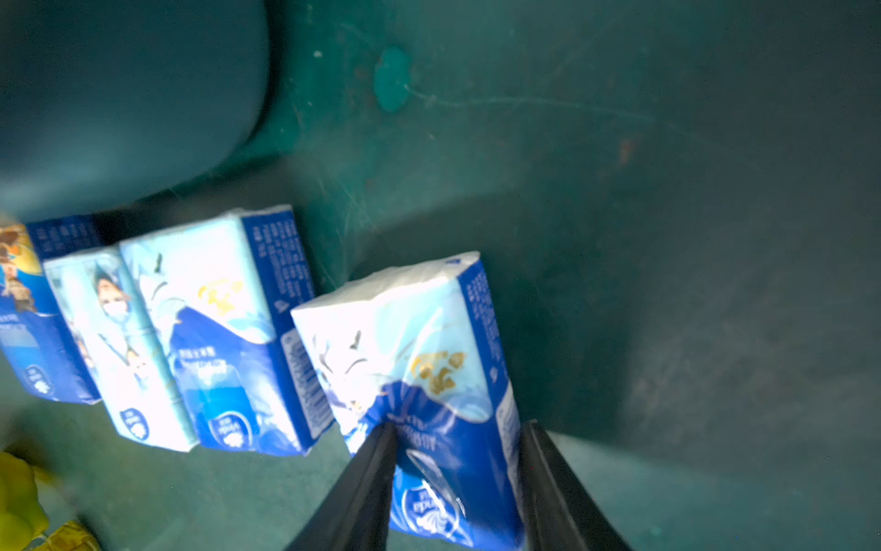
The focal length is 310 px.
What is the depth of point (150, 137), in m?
0.072
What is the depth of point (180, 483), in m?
0.175
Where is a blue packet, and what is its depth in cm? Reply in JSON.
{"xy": [221, 276], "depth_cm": 8.8}
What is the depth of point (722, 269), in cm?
7.6
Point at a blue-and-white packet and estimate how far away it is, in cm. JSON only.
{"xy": [90, 280], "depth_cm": 10.7}
